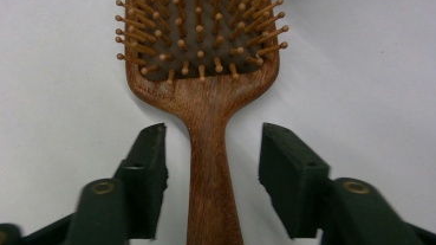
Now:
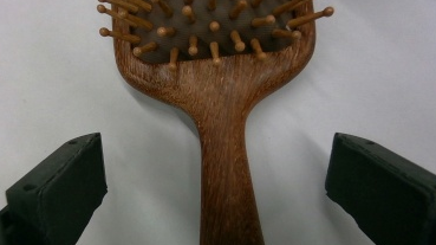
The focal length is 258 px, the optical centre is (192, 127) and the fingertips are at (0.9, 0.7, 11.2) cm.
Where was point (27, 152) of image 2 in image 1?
[51, 149]
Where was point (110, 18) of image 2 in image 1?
[123, 46]
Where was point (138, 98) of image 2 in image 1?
[142, 108]
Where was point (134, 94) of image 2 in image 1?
[139, 104]
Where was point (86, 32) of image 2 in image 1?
[103, 56]
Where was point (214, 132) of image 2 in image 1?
[200, 133]
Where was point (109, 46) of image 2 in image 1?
[121, 67]
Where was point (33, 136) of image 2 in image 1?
[56, 137]
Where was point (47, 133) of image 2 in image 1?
[68, 134]
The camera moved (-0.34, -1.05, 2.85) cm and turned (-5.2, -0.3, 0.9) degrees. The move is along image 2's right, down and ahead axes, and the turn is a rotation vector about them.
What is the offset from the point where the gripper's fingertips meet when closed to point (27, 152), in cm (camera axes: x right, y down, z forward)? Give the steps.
Same point in image 1: (51, 149)
Lens distortion: small
With the camera's turn undone = (51, 149) rotated by (5.2, 0.3, -0.9) degrees = (53, 128)
Parallax in x = 53 - 27 = 26 px
Pixels from centre = 53 - 192 = -139 px
Depth = (focal length · move right - pixels from centre · move ahead) / parallax = (258 · (-0.34) - (-139) · 2.85) / 26 = (-87.72 - (-396.15)) / 26 = 308.43 / 26 = 11.9 cm
Right of the camera = (x - centre x) · depth / focal length = (27 - 192) · 11.9 / 258 = -7.6 cm
Down from the camera = (y - centre y) · depth / focal length = (152 - 127) · 11.9 / 258 = 1.2 cm
Offset = (right, down, depth) - fingertips = (-7.6, 1.2, 11.9) - (0.9, 0.7, 11.2) = (-8.5, 0.5, 0.7) cm
Between the fingers? no
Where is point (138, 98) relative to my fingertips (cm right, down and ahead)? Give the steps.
Same point in image 1: (142, 108)
Lens distortion: small
With the camera's turn undone = (142, 108) rotated by (5.2, 0.3, -0.9) degrees = (142, 85)
Parallax in y = 85 - 98 = -13 px
Pixels from centre = 85 - 127 = -42 px
Depth = (focal length · move down - pixels from centre · move ahead) / parallax = (258 · (-1.05) - (-42) · 2.85) / (-13) = (-270.9 - (-119.7)) / (-13) = -151.2 / (-13) = 11.6 cm
Right of the camera = (x - centre x) · depth / focal length = (138 - 192) · 11.6 / 258 = -2.4 cm
Down from the camera = (y - centre y) · depth / focal length = (98 - 127) · 11.6 / 258 = -1.3 cm
Offset = (right, down, depth) - fingertips = (-2.4, -1.3, 11.6) - (0.9, 0.7, 11.2) = (-3.3, -2.0, 0.4) cm
Between the fingers? maybe
